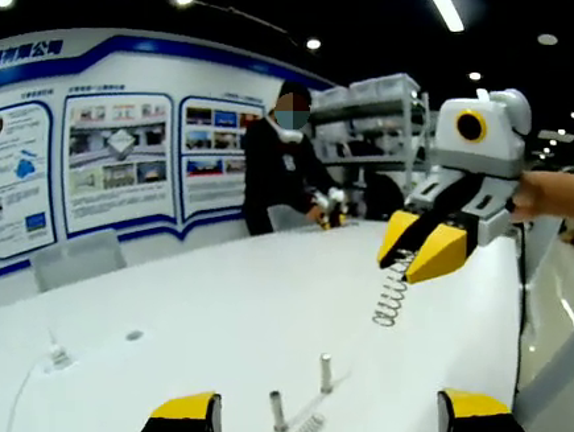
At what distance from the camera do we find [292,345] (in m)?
0.426

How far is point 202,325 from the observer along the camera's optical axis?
0.505m

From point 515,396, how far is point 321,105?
292.4 cm

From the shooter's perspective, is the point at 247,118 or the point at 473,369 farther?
the point at 247,118

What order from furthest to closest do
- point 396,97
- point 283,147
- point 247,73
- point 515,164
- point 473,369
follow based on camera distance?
1. point 247,73
2. point 396,97
3. point 283,147
4. point 473,369
5. point 515,164

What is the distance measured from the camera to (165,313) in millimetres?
562

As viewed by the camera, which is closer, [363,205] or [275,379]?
[275,379]

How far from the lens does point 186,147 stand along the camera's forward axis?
7.493 ft

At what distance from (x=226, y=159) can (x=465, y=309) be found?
7.923 feet

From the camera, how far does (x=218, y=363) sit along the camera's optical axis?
377 mm

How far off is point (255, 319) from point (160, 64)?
2387 millimetres

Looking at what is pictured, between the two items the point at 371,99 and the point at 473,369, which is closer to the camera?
the point at 473,369

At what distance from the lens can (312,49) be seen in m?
3.295

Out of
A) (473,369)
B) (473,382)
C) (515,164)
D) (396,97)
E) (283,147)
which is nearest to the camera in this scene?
(515,164)

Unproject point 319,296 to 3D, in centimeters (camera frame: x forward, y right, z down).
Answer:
(62.4, 7.5, 18.6)

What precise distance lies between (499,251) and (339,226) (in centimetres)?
89.4

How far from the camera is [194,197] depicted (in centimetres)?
238.0

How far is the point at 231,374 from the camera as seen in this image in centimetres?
35.2

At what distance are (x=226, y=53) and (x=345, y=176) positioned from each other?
213.2cm

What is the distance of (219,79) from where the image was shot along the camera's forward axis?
244.1cm

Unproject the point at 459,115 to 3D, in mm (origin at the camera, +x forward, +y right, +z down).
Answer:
(185, 134, -88)

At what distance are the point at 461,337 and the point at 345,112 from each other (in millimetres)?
2719

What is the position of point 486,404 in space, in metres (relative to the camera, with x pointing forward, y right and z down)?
(0.063, 0.070, 0.065)
